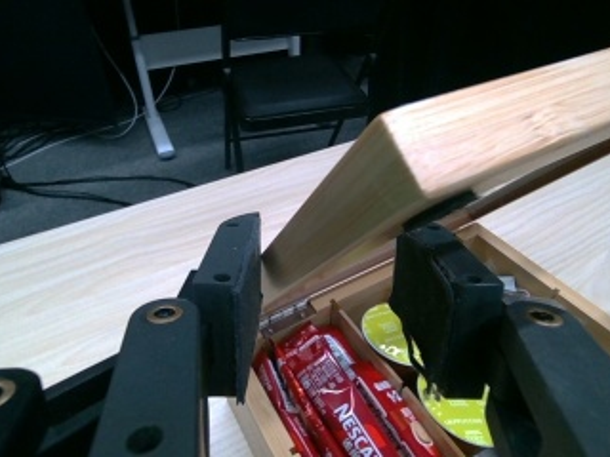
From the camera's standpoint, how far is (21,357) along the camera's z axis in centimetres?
32.0

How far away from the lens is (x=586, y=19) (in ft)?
3.425

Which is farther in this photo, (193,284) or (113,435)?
(193,284)

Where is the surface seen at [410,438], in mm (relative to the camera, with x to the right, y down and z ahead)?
(53, 106, 209)

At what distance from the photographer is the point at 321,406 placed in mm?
219

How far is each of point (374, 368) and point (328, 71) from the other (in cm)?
127.8

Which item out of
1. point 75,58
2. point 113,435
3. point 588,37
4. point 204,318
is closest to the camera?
point 113,435

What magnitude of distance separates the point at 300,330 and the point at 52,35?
1701 mm

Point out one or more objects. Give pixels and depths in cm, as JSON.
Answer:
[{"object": "lid", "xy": [502, 122], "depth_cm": 6.1}]

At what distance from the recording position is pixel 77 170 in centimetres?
166.3

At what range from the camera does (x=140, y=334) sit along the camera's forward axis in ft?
0.212

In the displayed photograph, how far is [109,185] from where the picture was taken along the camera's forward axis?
62.33 inches

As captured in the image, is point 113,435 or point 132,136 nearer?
point 113,435

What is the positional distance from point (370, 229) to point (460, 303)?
21 millimetres

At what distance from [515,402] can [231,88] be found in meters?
1.218

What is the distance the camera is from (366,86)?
130.6cm

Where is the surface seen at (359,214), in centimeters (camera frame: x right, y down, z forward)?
(0.9, -0.2, 7.0)

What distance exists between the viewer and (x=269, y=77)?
1323mm
